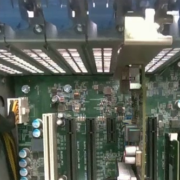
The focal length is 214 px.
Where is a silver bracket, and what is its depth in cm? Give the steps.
Position in the image: (142, 32)
Edge pixels: (148, 9), (148, 44)
Span in the image = 44 - 9 = 35 px
Real span ~ 1.8 cm
Depth = focal length * real span / span in the image = 214 * 1.8 / 35 = 11.0 cm
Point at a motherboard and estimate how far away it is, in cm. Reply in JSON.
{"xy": [81, 96], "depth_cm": 21.4}
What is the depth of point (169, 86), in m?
0.217
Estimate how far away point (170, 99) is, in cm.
21.8
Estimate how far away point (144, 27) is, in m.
0.103
